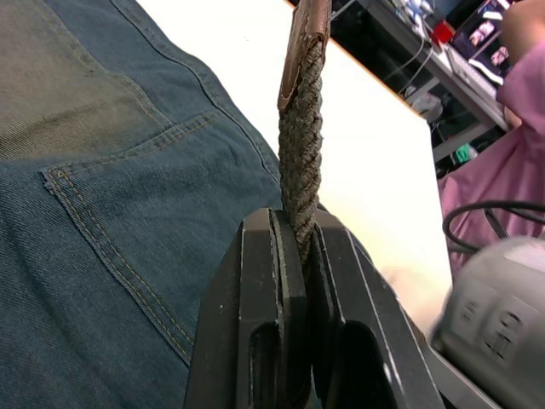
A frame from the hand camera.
### which one is more distant the spot at pixel (99, 263) or the spot at pixel (204, 84)
The spot at pixel (204, 84)

### which one is more distant the spot at pixel (436, 210) or the spot at pixel (83, 344)
The spot at pixel (436, 210)

### which one is more distant the spot at pixel (284, 231) or the spot at pixel (103, 336)
The spot at pixel (103, 336)

